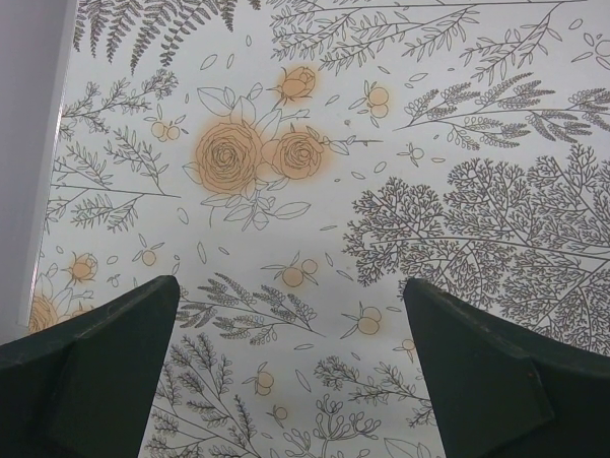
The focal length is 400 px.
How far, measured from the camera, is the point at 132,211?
9.45 inches

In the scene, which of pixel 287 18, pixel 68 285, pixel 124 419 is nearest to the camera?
pixel 124 419

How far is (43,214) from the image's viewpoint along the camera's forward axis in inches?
10.05

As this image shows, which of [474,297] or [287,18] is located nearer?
[474,297]

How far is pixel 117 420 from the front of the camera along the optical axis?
9.9 cm

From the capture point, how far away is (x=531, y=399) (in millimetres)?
72

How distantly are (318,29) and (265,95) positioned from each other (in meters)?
0.045

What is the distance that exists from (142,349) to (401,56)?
18.6 centimetres

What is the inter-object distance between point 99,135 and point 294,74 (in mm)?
128

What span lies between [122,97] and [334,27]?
0.440 feet

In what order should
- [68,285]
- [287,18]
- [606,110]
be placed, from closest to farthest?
[606,110]
[287,18]
[68,285]

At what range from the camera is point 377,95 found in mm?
213

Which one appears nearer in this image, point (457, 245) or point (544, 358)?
point (544, 358)

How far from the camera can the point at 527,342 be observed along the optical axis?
0.086 meters

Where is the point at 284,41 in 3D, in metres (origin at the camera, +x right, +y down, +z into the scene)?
(-0.011, -0.105, 0.223)

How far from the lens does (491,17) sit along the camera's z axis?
0.202m

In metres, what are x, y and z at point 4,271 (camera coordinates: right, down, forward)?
(-0.216, 0.031, 0.277)

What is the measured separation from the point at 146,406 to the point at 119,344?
3.1 cm

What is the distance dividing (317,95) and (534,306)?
0.507 ft

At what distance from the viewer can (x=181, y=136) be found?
234 mm

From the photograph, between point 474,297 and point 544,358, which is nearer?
point 544,358

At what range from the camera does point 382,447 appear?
0.208m

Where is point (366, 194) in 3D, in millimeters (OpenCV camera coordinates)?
(33, -18, 212)
